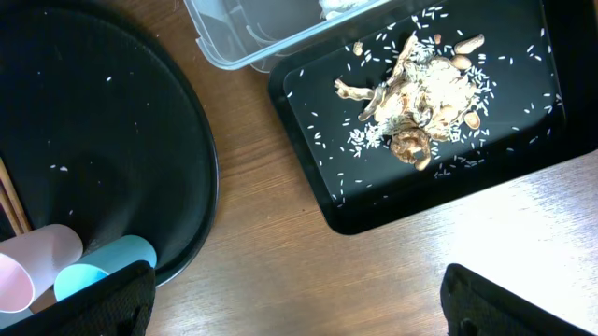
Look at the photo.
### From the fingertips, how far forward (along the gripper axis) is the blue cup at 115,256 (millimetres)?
~183 millimetres

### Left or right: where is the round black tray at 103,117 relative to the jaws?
left

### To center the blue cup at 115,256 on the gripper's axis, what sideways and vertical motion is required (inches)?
left by 7.8 inches; down by 5.9 inches

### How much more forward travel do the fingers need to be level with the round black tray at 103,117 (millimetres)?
~262 millimetres

